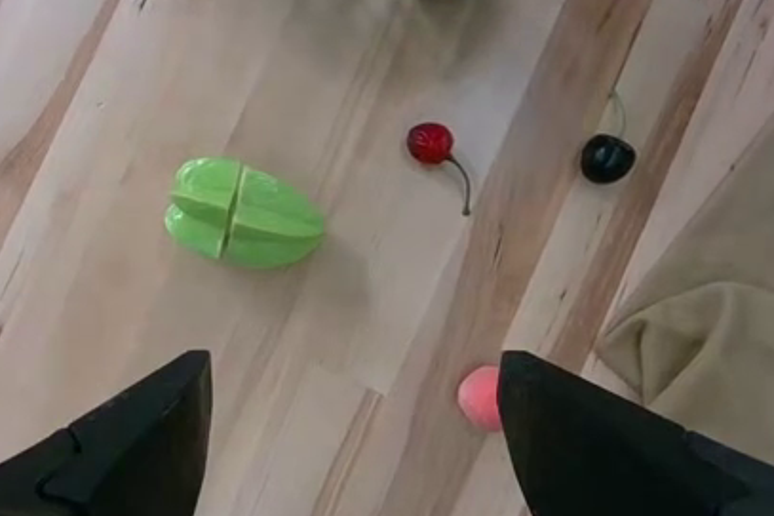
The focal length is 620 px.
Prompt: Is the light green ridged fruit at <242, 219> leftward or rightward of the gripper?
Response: Left

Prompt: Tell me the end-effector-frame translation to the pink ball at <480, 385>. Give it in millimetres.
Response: 73 mm to the right, 101 mm down, 175 mm forward

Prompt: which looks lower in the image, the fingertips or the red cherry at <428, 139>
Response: The fingertips

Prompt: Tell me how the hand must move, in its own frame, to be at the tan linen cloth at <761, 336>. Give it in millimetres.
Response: 215 mm to the right, 78 mm down, 182 mm forward

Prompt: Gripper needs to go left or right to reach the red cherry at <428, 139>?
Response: Right

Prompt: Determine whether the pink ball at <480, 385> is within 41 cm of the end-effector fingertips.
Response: Yes

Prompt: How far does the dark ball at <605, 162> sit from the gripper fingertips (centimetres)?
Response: 25.7 cm

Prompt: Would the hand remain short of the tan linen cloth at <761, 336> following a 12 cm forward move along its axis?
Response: Yes

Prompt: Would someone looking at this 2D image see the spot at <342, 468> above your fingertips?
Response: No

